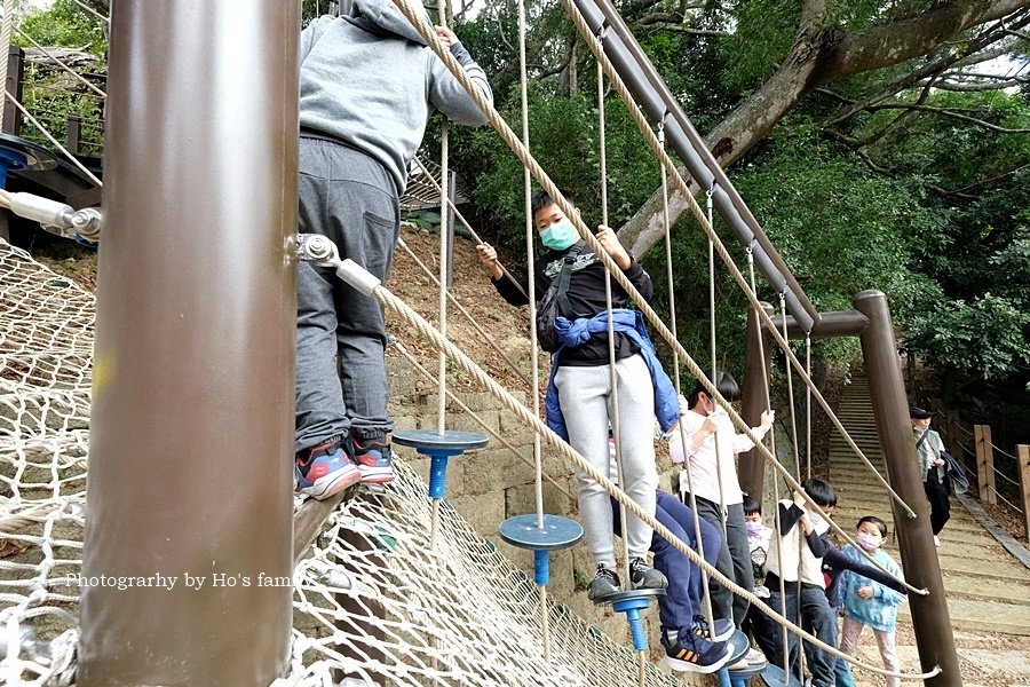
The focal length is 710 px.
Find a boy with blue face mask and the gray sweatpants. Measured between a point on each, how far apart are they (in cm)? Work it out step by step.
Boy with blue face mask: at (593, 384), depth ≈ 247.0 cm
Gray sweatpants: at (337, 305), depth ≈ 194.0 cm
Difference in the image plane ≈ 79.5 cm
Depth difference = 247.0 − 194.0 = 53.0 cm
Straight-line distance = √(difference in the image plane² + depth difference²) = √(79.5² + 53.0²) = 95.5 cm
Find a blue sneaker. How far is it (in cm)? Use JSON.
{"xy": [325, 468], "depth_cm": 162.9}
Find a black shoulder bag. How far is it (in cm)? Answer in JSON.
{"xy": [556, 301], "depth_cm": 258.0}
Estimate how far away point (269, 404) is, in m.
0.948
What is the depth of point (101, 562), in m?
0.869
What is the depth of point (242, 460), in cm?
91.5
